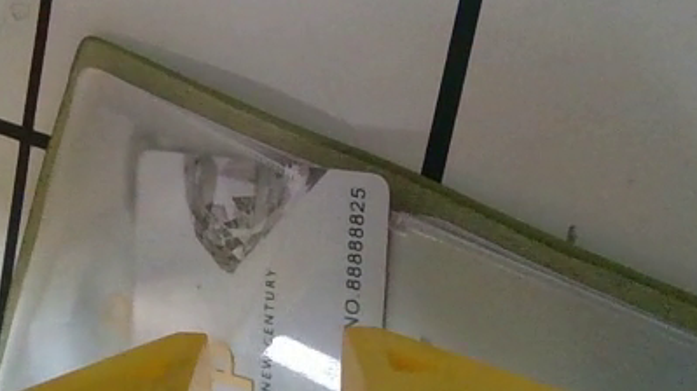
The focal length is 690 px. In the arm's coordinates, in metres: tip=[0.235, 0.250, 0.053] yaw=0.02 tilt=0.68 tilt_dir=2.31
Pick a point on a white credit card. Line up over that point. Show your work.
White credit card: pixel (306, 280)
Going straight down, the gripper lands at: (362, 307)
Error right in the image ≈ -0.011 m
Error up in the image ≈ 0.004 m
Image right, in the arm's axes = (cos(yaw), sin(yaw)) = (cos(0.02), sin(0.02)) = (1.000, 0.020)
Image up, in the arm's axes = (-sin(yaw), cos(yaw)) = (-0.020, 1.000)
Move = error right × image right + error up × image up = -0.011 × (1.000, 0.020) + 0.004 × (-0.020, 1.000) = (-0.011, 0.004) m
Goal = tip + move = (0.235, 0.250) + (-0.011, 0.004) = (0.224, 0.254) m
Distance to move = √((-0.011)² + 0.004²) = 0.012 m
Already lined up (within 0.02 m)? 0.012 < 0.02, so yes
